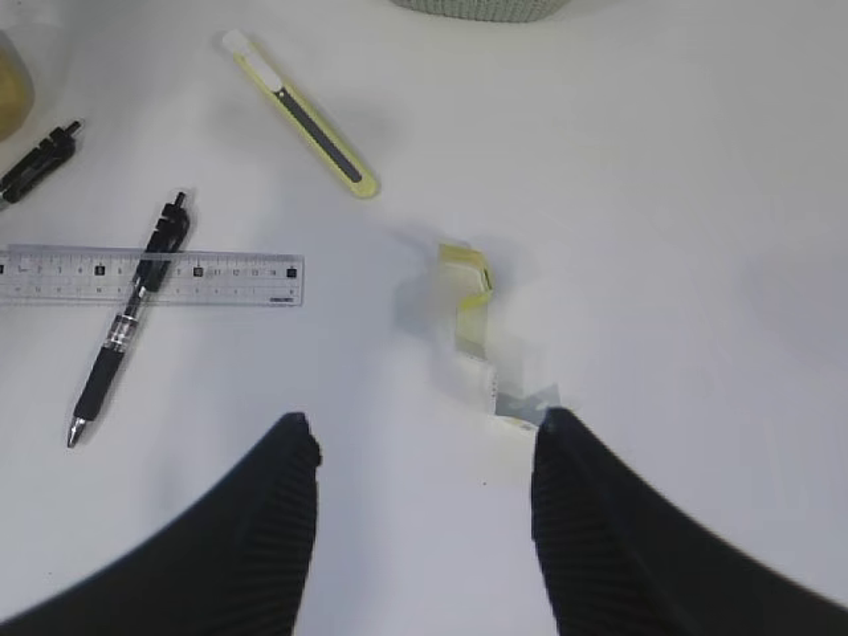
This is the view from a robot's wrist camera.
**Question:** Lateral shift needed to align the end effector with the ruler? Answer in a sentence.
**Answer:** The left/right displacement of the ruler relative to the tool tip is 19.9 centimetres to the left.

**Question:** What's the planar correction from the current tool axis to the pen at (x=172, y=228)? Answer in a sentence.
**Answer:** Aligning the claw with the pen at (x=172, y=228) in the gripper frame takes 13.3 centimetres to the left and 4.4 centimetres down.

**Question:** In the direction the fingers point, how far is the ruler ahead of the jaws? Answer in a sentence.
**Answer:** The gripper's remaining advance to be level with the ruler is 22.6 centimetres.

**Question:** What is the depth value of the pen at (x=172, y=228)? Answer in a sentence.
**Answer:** The depth of the pen at (x=172, y=228) is 36.2 centimetres.

